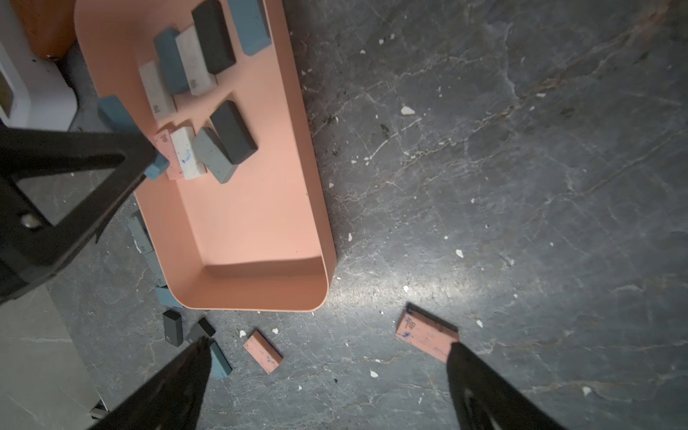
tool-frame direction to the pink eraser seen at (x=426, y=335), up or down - down
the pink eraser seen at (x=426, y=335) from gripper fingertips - 143 mm
